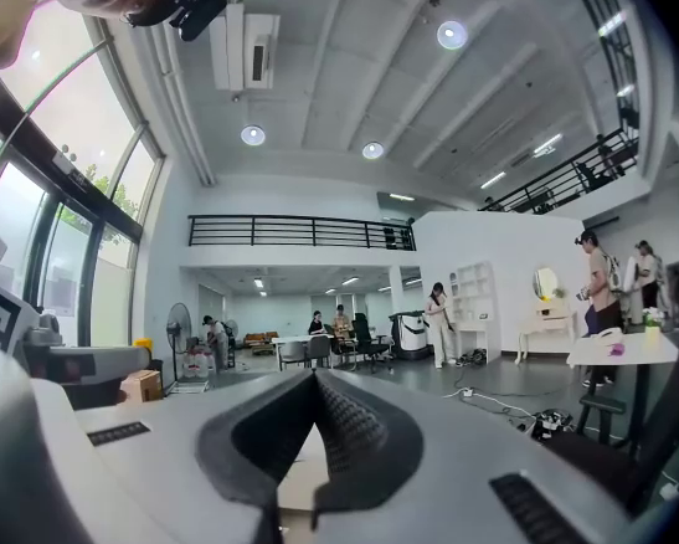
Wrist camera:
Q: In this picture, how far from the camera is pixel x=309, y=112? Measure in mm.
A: 3852mm.
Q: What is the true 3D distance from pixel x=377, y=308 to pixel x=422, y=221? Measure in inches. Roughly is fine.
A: 162in.
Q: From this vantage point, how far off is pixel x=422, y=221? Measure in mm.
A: 4892mm.
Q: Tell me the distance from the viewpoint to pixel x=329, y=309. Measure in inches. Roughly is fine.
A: 295in.
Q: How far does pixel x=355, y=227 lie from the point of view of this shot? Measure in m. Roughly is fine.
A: 5.01m.
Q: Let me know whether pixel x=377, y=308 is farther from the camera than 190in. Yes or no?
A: Yes.
